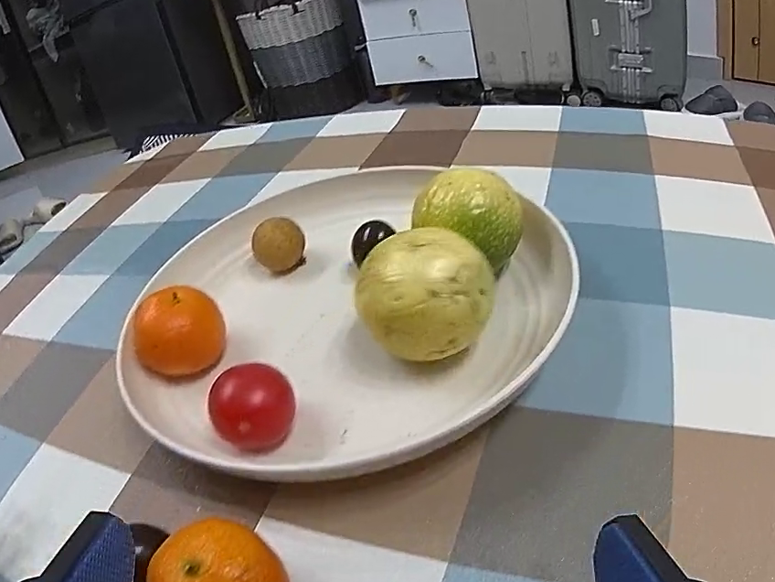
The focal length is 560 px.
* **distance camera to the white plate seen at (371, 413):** 19.6 centimeters.
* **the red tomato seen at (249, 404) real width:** 2.9 centimeters.
